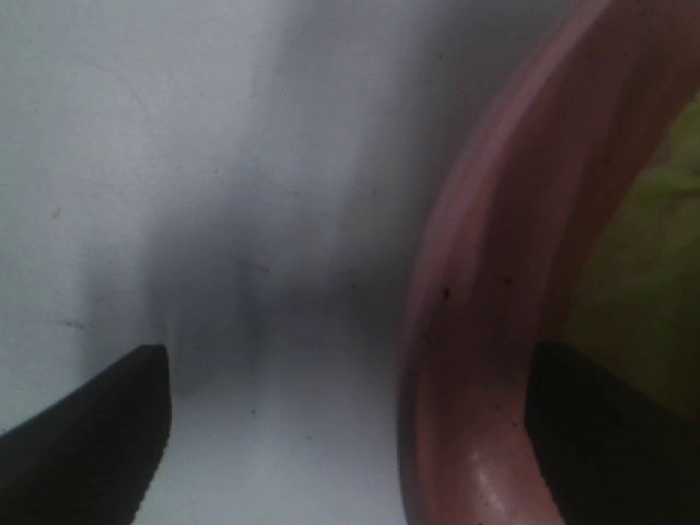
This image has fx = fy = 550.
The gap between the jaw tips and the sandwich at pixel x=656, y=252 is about 7 cm.
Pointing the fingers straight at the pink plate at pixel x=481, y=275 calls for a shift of 3 cm right and 2 cm up.
